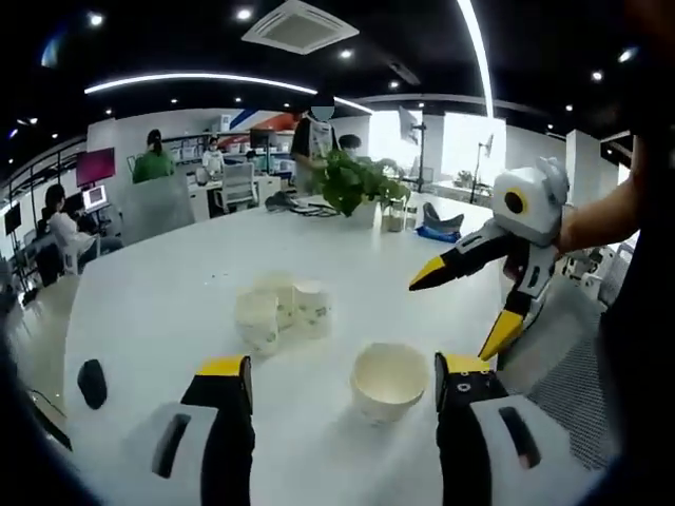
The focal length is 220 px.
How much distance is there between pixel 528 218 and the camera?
15.3 cm

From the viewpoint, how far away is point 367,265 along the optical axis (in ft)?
1.934

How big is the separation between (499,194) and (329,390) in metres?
0.304

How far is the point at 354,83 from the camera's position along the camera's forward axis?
4090mm

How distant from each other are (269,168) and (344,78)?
8.583ft

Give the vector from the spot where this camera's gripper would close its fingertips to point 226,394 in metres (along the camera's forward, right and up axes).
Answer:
(-0.059, -0.043, -0.005)

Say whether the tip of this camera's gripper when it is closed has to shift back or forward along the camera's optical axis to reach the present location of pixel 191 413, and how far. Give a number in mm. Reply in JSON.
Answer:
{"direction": "back", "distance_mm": 78}

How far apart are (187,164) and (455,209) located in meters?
5.074

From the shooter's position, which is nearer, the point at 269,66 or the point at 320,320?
the point at 320,320

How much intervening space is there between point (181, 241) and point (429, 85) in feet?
18.029

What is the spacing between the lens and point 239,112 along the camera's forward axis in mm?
4470

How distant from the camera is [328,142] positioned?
1.610 m

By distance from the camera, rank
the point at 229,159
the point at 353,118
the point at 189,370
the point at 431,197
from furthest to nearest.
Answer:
the point at 353,118, the point at 229,159, the point at 431,197, the point at 189,370

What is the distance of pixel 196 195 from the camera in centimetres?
224.9

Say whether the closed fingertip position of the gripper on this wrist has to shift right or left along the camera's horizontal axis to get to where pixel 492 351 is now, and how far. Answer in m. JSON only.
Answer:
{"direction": "right", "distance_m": 0.129}

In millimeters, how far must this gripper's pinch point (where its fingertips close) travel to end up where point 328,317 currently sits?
228

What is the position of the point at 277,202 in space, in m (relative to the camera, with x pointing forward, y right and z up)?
(1.080, -0.325, 0.249)

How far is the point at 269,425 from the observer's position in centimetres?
19.3

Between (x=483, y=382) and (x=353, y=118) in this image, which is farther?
(x=353, y=118)

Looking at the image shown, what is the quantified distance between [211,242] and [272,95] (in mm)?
5585

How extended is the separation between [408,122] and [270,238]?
1946mm

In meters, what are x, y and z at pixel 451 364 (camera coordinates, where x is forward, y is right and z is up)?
(0.087, 0.052, -0.053)

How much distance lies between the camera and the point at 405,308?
0.419m

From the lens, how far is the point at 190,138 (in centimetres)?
365.7

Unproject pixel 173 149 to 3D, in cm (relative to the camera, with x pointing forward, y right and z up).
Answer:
(335.7, -358.9, 219.3)

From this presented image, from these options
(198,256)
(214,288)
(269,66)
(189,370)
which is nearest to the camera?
(189,370)

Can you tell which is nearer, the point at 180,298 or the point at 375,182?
the point at 180,298
